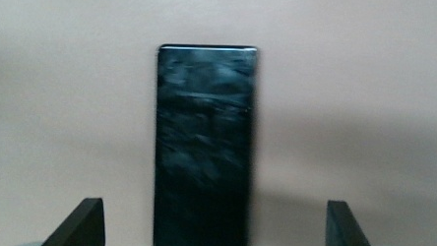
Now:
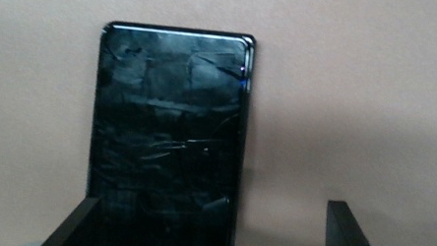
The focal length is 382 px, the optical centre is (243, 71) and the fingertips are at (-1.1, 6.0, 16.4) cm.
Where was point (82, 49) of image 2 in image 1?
[145, 63]
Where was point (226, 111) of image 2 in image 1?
[240, 97]
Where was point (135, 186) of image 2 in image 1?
[185, 149]
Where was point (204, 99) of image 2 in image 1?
[227, 91]
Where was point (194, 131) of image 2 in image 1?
[219, 111]
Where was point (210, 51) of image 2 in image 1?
[227, 59]
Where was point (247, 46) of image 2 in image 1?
[252, 53]
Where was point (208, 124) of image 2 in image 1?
[231, 108]
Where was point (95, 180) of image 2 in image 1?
[159, 148]
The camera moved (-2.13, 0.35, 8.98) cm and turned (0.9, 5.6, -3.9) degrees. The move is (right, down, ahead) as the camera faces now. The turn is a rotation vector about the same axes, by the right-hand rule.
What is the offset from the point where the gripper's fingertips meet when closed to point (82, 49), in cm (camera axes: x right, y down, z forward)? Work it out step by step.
Same point in image 1: (145, 63)
Lens distortion: small
With the camera's turn undone = (145, 63) rotated by (-0.9, -5.6, 3.9) degrees = (105, 61)
Parallax in x = 105 - 82 = 23 px
Pixels from centre = 105 - 243 = -138 px
Depth = (focal length × move right - pixels from centre × move ahead) / parallax = (382 × (-2.13) - (-138) × 8.98) / 23 = (-813.66 - (-1239.24)) / 23 = 425.58 / 23 = 18.5 cm
Right of the camera = (x - centre x) × depth / focal length = (82 - 243) × 18.5 / 382 = -7.8 cm
Down from the camera = (y - centre y) × depth / focal length = (49 - 71) × 18.5 / 382 = -1.1 cm
From the fingertips = (right, down, depth) - fingertips = (-7.8, -1.1, 18.5) - (-1.1, 6.0, 16.4) = (-6.7, -7.1, 2.1) cm
Is that point where the fingertips would close? no
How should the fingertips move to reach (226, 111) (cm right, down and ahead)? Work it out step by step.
Same point in image 1: (240, 97)
Lens distortion: small
With the camera's turn undone = (240, 97) rotated by (-0.9, -5.6, 3.9) degrees = (201, 102)
Parallax in x = 201 - 226 = -25 px
Pixels from centre = 201 - 243 = -42 px
Depth = (focal length × move right - pixels from centre × move ahead) / parallax = (382 × (-2.13) - (-42) × 8.98) / (-25) = (-813.66 - (-377.16)) / (-25) = -436.5 / (-25) = 17.5 cm
Right of the camera = (x - centre x) × depth / focal length = (226 - 243) × 17.5 / 382 = -0.8 cm
Down from the camera = (y - centre y) × depth / focal length = (111 - 71) × 17.5 / 382 = 1.8 cm
From the fingertips = (right, down, depth) - fingertips = (-0.8, 1.8, 17.5) - (-1.1, 6.0, 16.4) = (0.3, -4.2, 1.1) cm
Is that point where the fingertips would close? no
